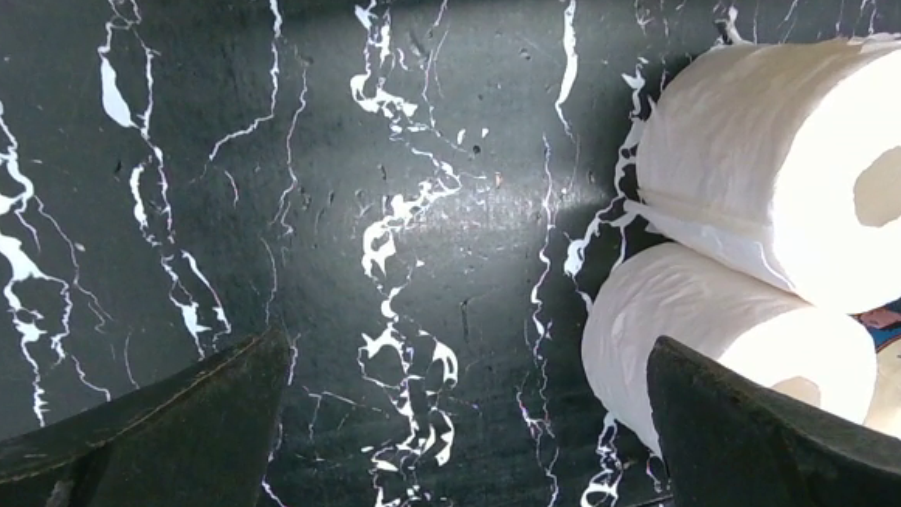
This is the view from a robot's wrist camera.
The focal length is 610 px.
Q1. Calling sorted(objects, key=lambda o: o.y) on pixel coordinates with y pointing down, which is first, the white roll located at (814, 166) or the cream-wrapped roll located at (800, 349)?
A1. The white roll.

Q2. Treating the picture as a map oriented with north at the top, which is further south: the white roll located at (814, 166) or the cream-wrapped roll located at (800, 349)?
A2. The cream-wrapped roll.

